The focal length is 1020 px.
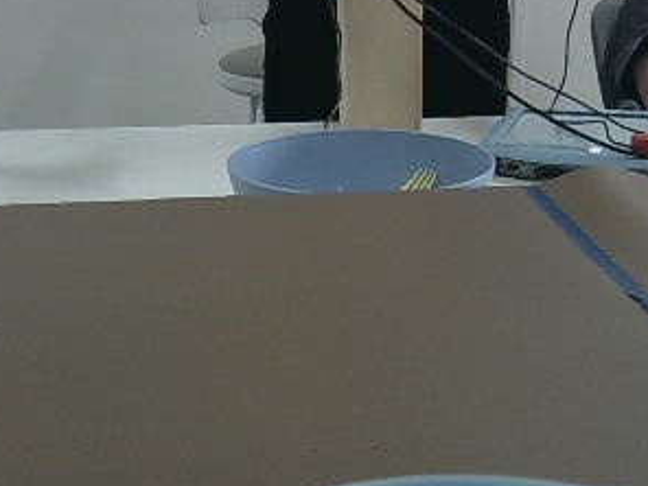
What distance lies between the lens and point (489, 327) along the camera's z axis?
44.9 cm

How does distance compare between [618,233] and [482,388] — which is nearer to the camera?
[482,388]

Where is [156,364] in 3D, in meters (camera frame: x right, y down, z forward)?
(-0.069, 0.050, 0.422)

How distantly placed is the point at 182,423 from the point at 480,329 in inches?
5.66

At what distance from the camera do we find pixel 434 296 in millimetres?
484

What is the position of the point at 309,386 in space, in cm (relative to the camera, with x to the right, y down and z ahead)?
(-0.6, 5.7, 39.9)

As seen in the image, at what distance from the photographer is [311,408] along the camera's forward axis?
0.384 m

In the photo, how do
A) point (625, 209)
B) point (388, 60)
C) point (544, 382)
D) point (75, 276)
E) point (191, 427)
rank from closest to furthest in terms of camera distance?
point (191, 427), point (544, 382), point (75, 276), point (625, 209), point (388, 60)

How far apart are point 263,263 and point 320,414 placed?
6.53 inches

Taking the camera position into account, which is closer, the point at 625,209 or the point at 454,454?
the point at 454,454

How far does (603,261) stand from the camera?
1.719 feet

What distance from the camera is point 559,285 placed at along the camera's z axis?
49.6 centimetres

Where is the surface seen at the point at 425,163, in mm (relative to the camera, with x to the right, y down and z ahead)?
(82, -64, 821)

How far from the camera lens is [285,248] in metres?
0.553

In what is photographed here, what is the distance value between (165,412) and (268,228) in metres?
0.217

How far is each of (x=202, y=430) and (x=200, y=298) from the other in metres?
0.127

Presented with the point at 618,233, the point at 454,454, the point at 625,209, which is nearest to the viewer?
the point at 454,454

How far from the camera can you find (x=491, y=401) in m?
0.383

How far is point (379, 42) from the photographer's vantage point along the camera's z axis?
1195mm

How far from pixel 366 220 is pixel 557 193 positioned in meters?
0.126

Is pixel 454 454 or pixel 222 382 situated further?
pixel 222 382

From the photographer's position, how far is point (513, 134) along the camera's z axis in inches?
43.88

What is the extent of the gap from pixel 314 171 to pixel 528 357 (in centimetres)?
42.1
